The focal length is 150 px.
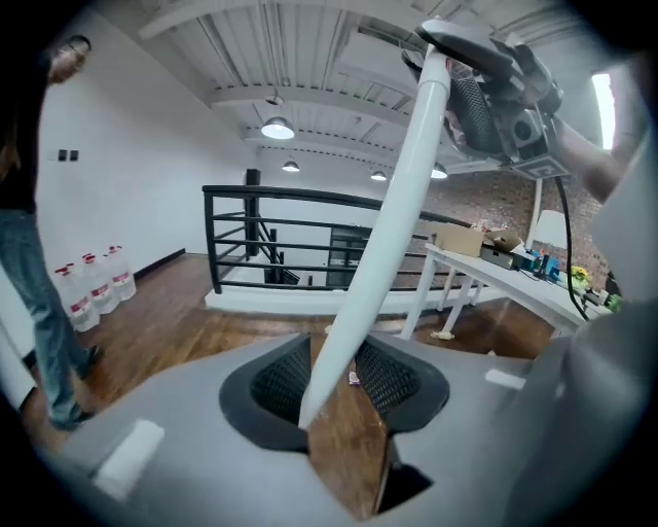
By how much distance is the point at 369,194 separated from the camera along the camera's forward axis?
6.329 meters

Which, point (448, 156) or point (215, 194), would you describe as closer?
point (215, 194)

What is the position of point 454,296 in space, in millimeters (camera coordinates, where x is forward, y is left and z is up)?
(1625, -1578, -496)

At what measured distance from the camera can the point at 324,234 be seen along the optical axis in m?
6.515

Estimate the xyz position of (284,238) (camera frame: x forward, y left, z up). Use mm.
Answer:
(6161, 1871, 801)

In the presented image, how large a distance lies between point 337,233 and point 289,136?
4797 mm

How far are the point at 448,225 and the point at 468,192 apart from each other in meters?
3.847

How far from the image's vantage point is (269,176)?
5.398 meters

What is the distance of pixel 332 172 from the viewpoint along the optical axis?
18.944 feet

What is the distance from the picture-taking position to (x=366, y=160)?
219.94 inches

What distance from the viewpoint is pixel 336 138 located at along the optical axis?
3.849 m

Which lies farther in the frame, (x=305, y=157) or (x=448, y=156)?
(x=305, y=157)

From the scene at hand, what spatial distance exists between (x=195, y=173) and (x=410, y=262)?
245.64 inches

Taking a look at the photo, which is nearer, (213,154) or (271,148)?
(213,154)

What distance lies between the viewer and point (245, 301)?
3.872ft

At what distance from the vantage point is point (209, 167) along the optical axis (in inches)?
92.77

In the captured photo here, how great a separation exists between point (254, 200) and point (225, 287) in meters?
1.217
